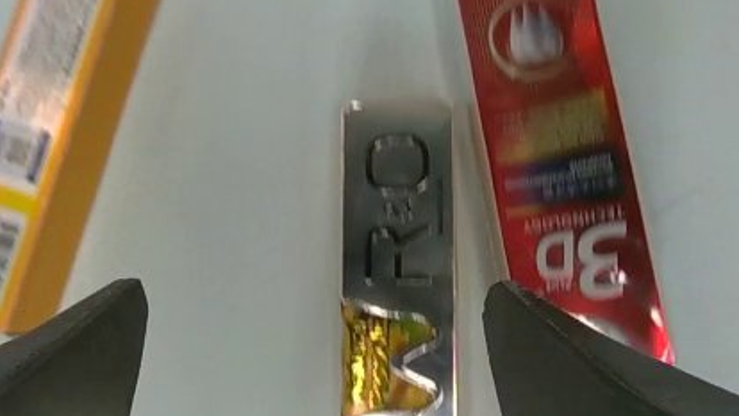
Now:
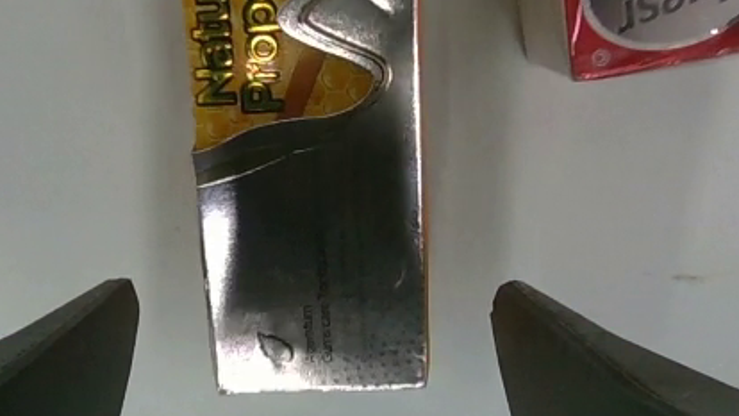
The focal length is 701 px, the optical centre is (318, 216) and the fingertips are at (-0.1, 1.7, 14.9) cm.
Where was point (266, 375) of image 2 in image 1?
out of view
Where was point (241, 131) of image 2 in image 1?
[366, 413]
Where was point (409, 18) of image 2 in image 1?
[451, 369]
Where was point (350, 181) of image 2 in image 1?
out of view
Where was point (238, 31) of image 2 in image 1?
[369, 366]
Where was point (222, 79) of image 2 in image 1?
[359, 388]
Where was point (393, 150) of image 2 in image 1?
out of view
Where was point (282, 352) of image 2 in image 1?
out of view
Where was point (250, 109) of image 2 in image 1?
[372, 404]
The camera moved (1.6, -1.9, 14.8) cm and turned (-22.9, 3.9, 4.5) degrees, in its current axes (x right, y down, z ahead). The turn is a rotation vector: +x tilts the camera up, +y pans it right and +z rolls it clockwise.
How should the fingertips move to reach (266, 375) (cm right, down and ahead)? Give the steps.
In image 1: out of view, so can't triangulate
Depth by eye ≈ 15.3 cm
Right of the camera = (x - centre x) · depth / focal length = (266 - 318) · 15.3 / 701 = -1.1 cm
Down from the camera = (y - centre y) · depth / focal length = (375 - 216) · 15.3 / 701 = 3.5 cm
From the fingertips = (right, down, depth) - fingertips = (-1.1, 3.5, 15.3) - (-0.1, 1.7, 14.9) = (-1.0, 1.8, 0.4) cm
Is that point where the fingertips would close? maybe
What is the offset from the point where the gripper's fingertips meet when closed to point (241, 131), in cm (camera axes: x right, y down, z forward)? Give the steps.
In image 1: (366, 413)
Lens distortion: small
Without the rotation = (366, 413) rotated by (22.9, -3.9, -4.5) degrees = (321, 125)
Disparity in x = 321 - 241 = 80 px
Pixels from centre = 321 - 318 = 3 px
Depth = (focal length · move right - pixels from centre · move ahead) / disparity = (701 · 1.6 - 3 · 14.8) / 80 = (1121.6 - 44.4) / 80 = 1077.2 / 80 = 13.5 cm
Right of the camera = (x - centre x) · depth / focal length = (241 - 318) · 13.5 / 701 = -1.5 cm
Down from the camera = (y - centre y) · depth / focal length = (131 - 216) · 13.5 / 701 = -1.6 cm
From the fingertips = (right, down, depth) - fingertips = (-1.5, -1.6, 13.5) - (-0.1, 1.7, 14.9) = (-1.4, -3.3, -1.4) cm
Is that point where the fingertips would close? no
